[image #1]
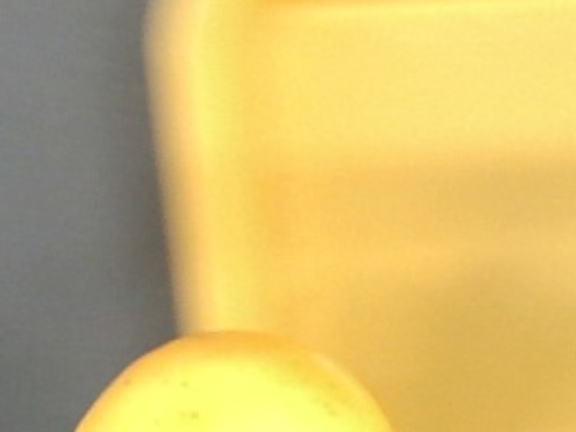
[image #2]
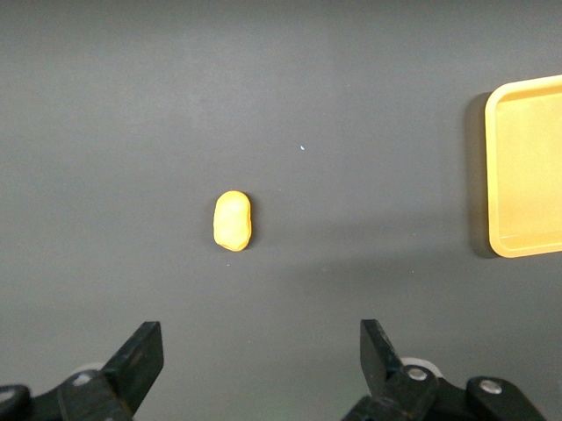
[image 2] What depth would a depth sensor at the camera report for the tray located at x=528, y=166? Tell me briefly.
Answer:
Roughly 20.4 inches from the viewpoint.
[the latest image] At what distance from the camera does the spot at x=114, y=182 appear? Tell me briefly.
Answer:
Estimated at 21.1 inches.
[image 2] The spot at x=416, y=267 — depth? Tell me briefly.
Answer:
Approximately 21.9 inches.
